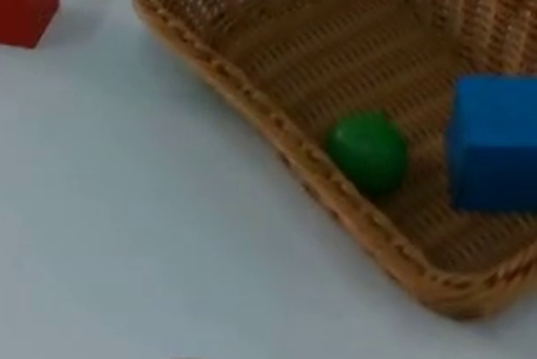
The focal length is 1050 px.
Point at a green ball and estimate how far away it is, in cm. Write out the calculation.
Location: (368, 148)
Endpoints: (341, 118), (400, 182)
Apparent span = √((400 - 341)² + (182 - 118)²) = 87 px
Real span ≈ 4.4 cm
Depth = focal length × real span / apparent span = 1050 × 4.4 / 87 = 53.1 cm
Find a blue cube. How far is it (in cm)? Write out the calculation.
Location: (506, 144)
Endpoints: (505, 210), (509, 76)
Apparent span = √((509 - 505)² + (210 - 76)²) = 134 px
Real span ≈ 6.8 cm
Depth = focal length × real span / apparent span = 1050 × 6.8 / 134 = 53.3 cm
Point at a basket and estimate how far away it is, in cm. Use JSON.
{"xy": [333, 4], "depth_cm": 66.3}
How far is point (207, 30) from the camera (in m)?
0.636
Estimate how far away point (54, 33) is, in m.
0.665
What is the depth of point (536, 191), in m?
0.532
